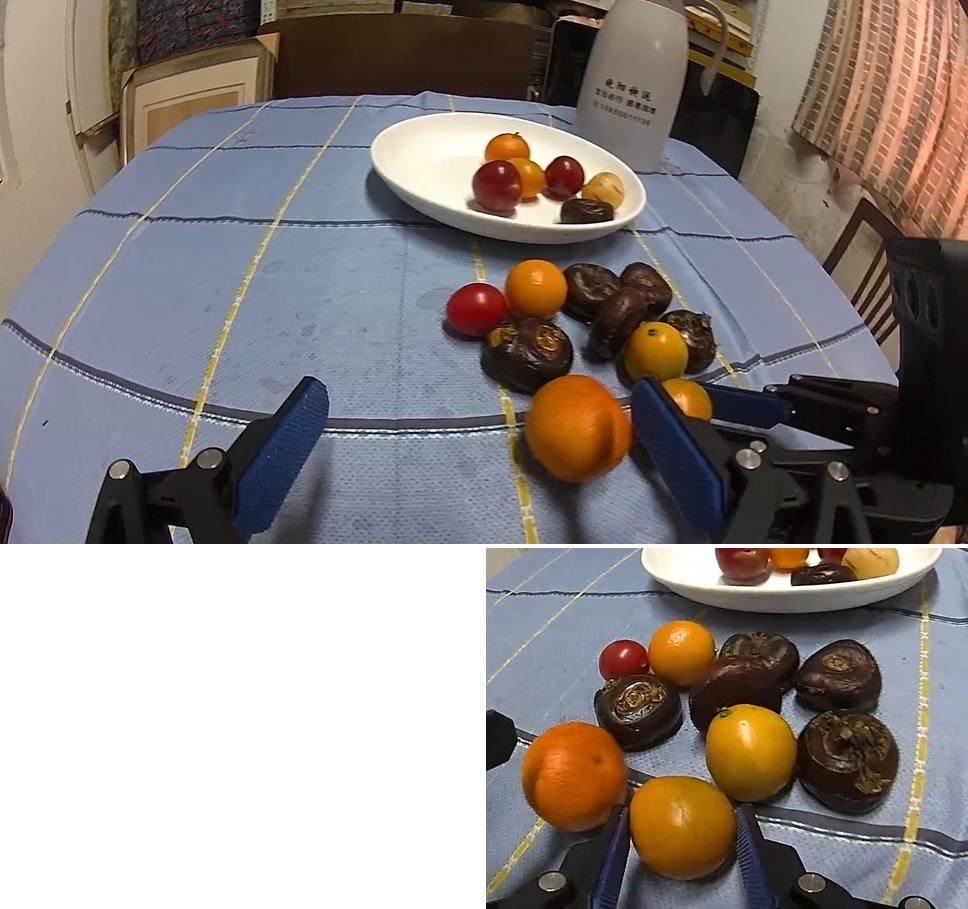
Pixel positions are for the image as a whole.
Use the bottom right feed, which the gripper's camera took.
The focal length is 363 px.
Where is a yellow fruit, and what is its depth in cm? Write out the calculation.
Position in the image: (750, 752)
Edge pixels: (704, 753), (796, 753)
Span in pixels = 796 - 704 = 92 px
True span ≈ 3.5 cm
Depth = focal length * true span / span in pixels = 363 * 3.5 / 92 = 13.8 cm
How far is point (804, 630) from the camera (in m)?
0.217
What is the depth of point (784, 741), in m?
0.130
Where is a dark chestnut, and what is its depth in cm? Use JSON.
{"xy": [847, 761], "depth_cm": 12.4}
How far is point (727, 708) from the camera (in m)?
0.140
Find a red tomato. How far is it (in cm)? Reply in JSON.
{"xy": [624, 659], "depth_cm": 20.3}
